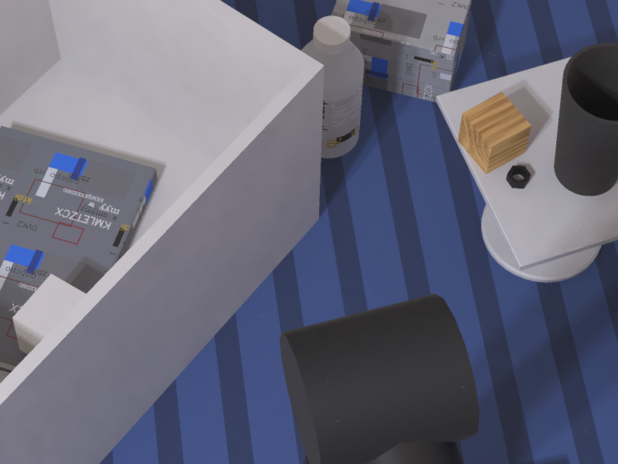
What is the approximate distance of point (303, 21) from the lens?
55.84 inches

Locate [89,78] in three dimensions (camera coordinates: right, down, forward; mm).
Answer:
(-200, -139, 1378)

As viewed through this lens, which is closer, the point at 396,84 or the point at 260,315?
the point at 260,315

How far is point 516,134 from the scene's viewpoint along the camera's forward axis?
3.817 feet

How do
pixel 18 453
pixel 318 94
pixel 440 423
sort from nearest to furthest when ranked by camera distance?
pixel 440 423
pixel 18 453
pixel 318 94

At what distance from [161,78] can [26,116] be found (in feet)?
0.486

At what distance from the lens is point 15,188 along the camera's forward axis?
129.6 centimetres

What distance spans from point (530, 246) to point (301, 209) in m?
0.204

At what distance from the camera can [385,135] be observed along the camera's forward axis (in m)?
1.354

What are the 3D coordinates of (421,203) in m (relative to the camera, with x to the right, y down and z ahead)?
(0.098, -0.025, 1.318)

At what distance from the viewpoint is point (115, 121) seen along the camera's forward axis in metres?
1.354

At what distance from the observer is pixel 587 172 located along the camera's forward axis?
114.6 cm

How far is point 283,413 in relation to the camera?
121.6 centimetres

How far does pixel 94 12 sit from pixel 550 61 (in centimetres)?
42.2

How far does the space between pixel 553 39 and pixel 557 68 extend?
0.578 feet

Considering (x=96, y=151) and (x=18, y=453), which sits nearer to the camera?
(x=18, y=453)

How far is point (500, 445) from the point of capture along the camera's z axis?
1.204 m
